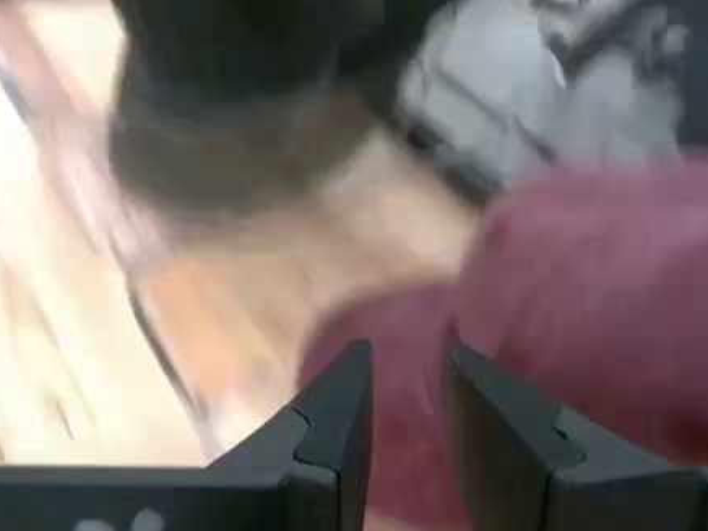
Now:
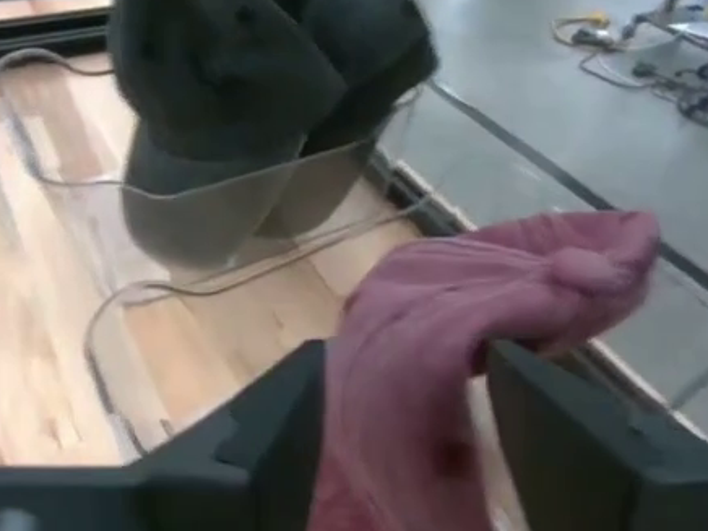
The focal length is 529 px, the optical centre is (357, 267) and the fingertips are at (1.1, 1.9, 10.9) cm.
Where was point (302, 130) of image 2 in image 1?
[336, 46]
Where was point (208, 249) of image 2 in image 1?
[221, 197]
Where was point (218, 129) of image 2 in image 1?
[236, 49]
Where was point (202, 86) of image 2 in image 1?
out of view
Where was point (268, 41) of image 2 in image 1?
out of view
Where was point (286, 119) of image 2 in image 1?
[318, 35]
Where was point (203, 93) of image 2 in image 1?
[224, 3]
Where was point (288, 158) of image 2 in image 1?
[320, 78]
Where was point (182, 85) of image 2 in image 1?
out of view
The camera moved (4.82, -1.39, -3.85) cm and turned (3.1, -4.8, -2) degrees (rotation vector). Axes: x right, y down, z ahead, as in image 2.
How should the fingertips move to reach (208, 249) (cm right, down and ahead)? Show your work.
Same point in image 1: (221, 197)
Lens distortion: small
With the camera's turn undone = (221, 197) rotated by (-3.1, 4.8, 2) degrees = (270, 223)
Shift in x = 270 - 208 = 62 px
Pixels from centre = 270 - 357 = -87 px
Depth = (focal length · move right - pixels from centre · move ahead) / shift = (529 · 4.82 - (-87) · (-3.85)) / 62 = (2549.78 - 334.95) / 62 = 2214.83 / 62 = 35.7 cm
Right of the camera = (x - centre x) · depth / focal length = (208 - 357) · 35.7 / 529 = -10.1 cm
Down from the camera = (y - centre y) · depth / focal length = (249 - 267) · 35.7 / 529 = -1.2 cm
Offset = (right, down, depth) - fingertips = (-10.1, -1.2, 35.7) - (1.1, 1.9, 10.9) = (-11.2, -3.1, 24.8) cm
Would the fingertips close on that exact spot? no
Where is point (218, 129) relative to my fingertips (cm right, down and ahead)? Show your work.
Same point in image 1: (236, 49)
Lens distortion: small
With the camera's turn undone = (236, 49) rotated by (-3.1, 4.8, 2) degrees = (291, 82)
Shift in x = 291 - 218 = 73 px
Pixels from centre = 291 - 357 = -66 px
Depth = (focal length · move right - pixels from centre · move ahead) / shift = (529 · 4.82 - (-66) · (-3.85)) / 73 = (2549.78 - 254.1) / 73 = 2295.68 / 73 = 31.4 cm
Right of the camera = (x - centre x) · depth / focal length = (218 - 357) · 31.4 / 529 = -8.3 cm
Down from the camera = (y - centre y) · depth / focal length = (129 - 267) · 31.4 / 529 = -8.2 cm
Offset = (right, down, depth) - fingertips = (-8.3, -8.2, 31.4) - (1.1, 1.9, 10.9) = (-9.4, -10.1, 20.5) cm
Would the fingertips close on that exact spot? no
